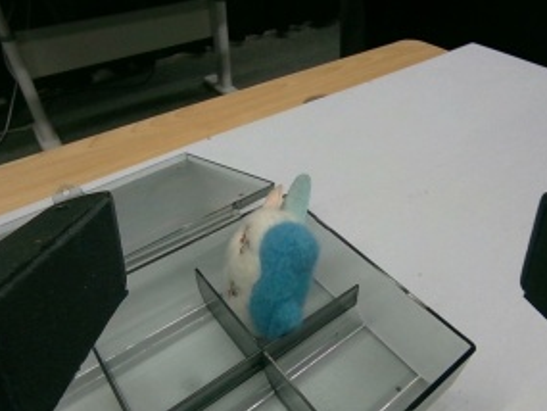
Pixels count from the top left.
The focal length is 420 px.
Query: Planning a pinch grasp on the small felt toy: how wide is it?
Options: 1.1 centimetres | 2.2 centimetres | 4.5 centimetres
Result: 4.5 centimetres
